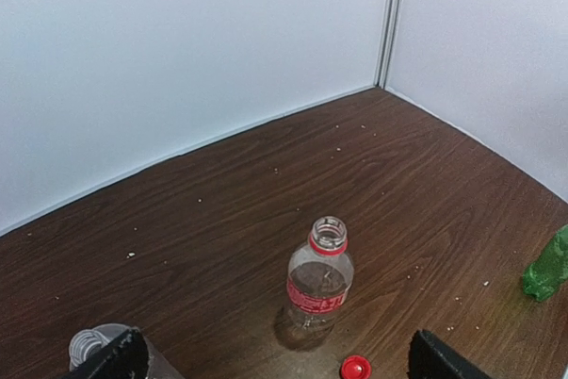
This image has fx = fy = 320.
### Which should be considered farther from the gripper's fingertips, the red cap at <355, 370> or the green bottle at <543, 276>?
the green bottle

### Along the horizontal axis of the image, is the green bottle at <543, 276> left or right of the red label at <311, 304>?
right

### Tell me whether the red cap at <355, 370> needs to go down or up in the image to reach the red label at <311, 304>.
up

